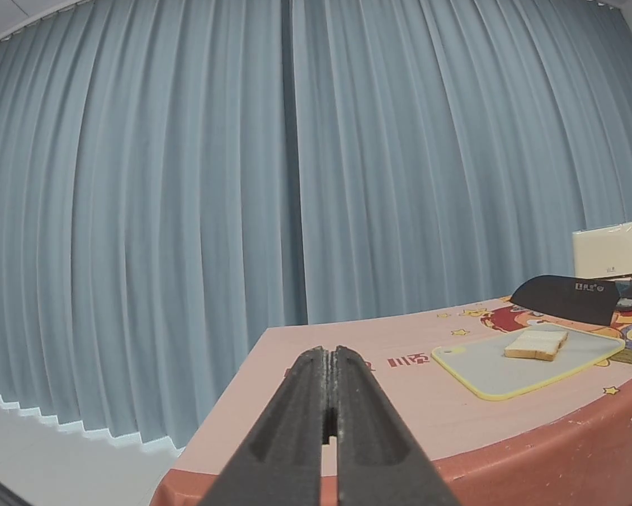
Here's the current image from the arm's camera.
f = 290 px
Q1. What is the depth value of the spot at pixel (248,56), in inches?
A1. 50.4

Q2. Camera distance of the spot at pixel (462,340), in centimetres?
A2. 51.0

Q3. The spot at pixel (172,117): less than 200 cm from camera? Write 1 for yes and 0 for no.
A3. 1

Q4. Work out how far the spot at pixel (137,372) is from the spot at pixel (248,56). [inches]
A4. 66.4

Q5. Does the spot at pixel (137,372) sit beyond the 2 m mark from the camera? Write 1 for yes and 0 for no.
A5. 0

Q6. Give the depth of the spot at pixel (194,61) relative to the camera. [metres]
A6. 1.282

